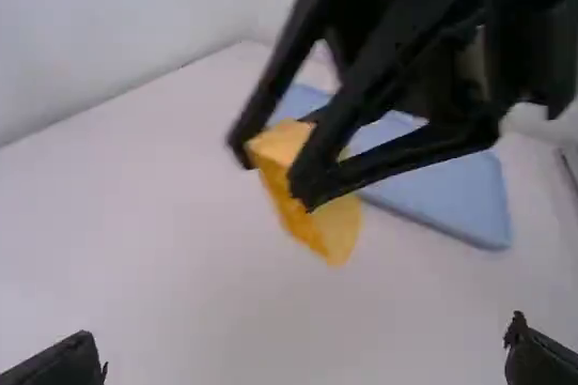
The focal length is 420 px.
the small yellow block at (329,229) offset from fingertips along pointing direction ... 6 cm
